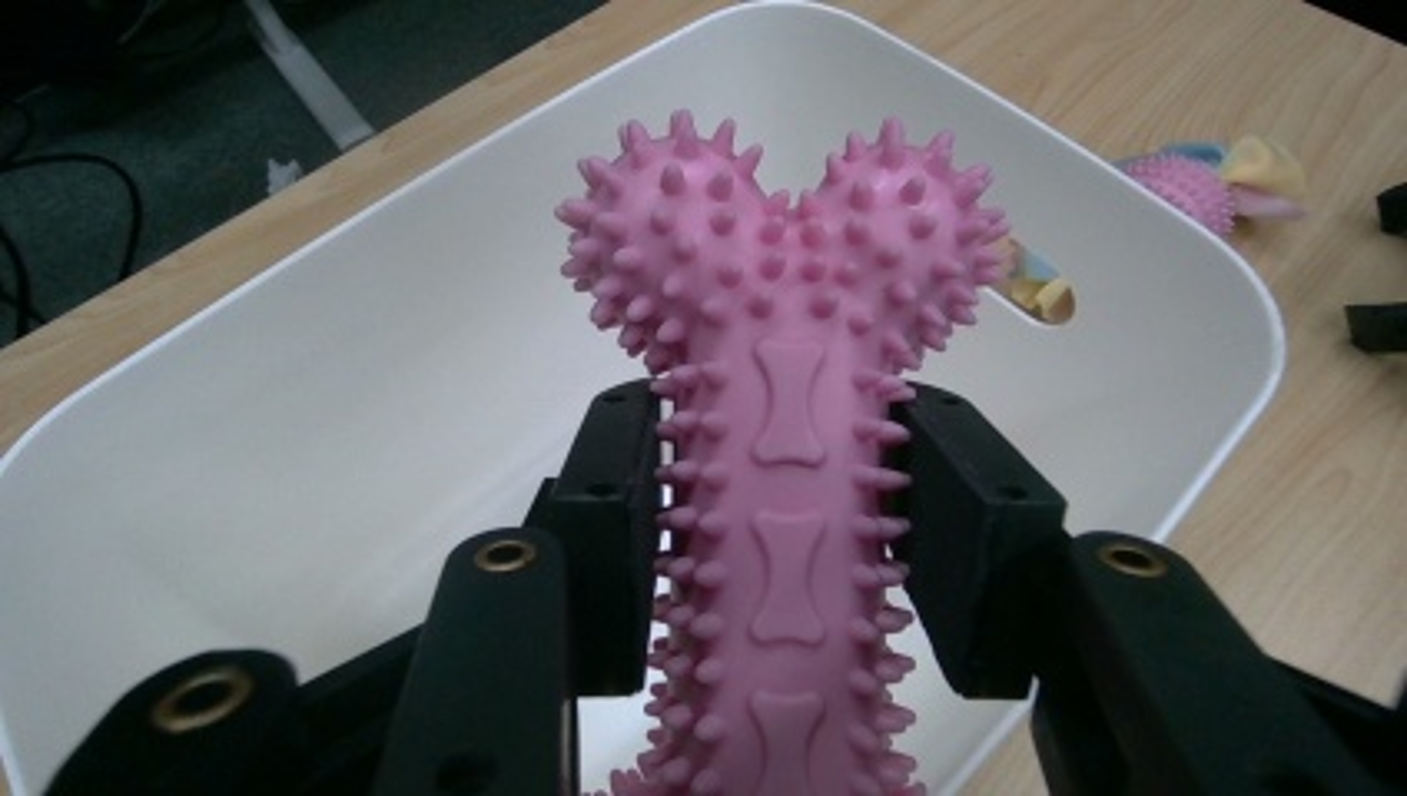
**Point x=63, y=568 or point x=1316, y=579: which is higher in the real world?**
It's point x=63, y=568.

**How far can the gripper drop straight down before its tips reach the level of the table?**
The drop is 7.1 inches.

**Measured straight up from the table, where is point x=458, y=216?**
It's 5.3 inches up.

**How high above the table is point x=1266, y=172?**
Its height is 1.4 inches.

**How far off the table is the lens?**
It's 11.3 inches up.

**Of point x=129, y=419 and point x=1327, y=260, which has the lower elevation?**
Point x=1327, y=260 is lower.

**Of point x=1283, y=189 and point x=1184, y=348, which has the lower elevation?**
It's point x=1283, y=189.

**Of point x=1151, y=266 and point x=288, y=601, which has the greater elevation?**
Point x=1151, y=266 is higher.

